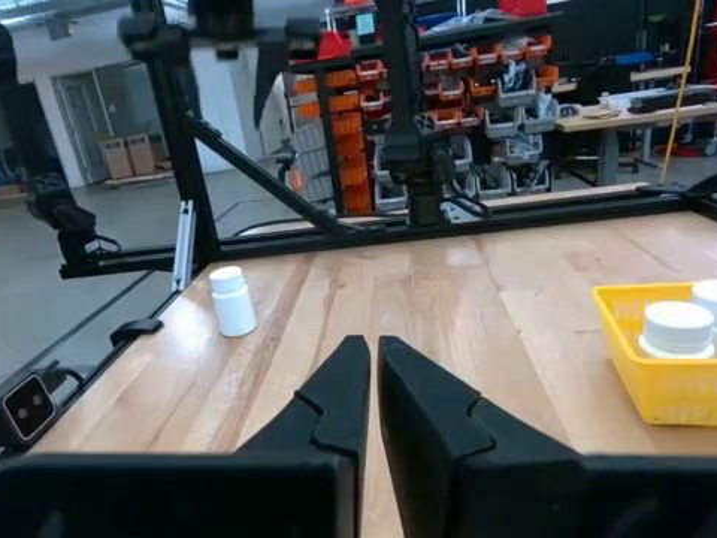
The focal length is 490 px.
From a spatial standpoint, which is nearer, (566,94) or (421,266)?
(421,266)

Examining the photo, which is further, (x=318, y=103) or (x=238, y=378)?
(x=318, y=103)

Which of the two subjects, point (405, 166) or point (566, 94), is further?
point (566, 94)

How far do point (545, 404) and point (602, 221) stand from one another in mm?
444

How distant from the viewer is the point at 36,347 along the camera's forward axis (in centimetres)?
231.8

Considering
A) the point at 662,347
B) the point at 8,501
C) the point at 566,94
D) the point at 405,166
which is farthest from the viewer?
the point at 566,94

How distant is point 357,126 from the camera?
2540 millimetres

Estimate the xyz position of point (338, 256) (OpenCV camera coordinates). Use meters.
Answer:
(-0.032, -0.019, 0.741)

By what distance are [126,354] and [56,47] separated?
5.10m

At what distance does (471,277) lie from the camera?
60.0cm

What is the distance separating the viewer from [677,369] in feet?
1.02

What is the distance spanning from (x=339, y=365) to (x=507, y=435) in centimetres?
3.3

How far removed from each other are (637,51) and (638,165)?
748mm

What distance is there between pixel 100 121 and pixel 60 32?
0.87m

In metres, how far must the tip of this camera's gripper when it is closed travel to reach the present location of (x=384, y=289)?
0.49

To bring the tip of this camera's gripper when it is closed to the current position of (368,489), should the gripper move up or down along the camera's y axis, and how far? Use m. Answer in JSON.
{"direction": "down", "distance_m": 0.121}

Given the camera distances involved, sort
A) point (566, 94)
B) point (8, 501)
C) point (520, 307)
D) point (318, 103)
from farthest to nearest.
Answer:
point (566, 94) → point (318, 103) → point (520, 307) → point (8, 501)

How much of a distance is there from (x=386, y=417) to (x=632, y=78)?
371.6 centimetres

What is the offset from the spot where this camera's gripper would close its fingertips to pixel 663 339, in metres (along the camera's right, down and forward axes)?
(0.192, 0.026, 0.212)

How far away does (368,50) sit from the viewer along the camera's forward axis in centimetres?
232.0

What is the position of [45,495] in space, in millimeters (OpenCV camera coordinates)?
(-23, 17, 34)

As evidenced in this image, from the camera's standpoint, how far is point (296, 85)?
259.7 centimetres

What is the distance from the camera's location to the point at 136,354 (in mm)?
523

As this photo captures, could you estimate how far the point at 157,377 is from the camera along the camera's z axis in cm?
47.1

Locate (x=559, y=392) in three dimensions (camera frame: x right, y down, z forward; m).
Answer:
(0.151, 0.093, 0.376)

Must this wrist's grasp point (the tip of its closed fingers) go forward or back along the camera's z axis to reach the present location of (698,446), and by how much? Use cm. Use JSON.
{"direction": "forward", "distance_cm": 20.2}

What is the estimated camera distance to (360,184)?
269.8cm
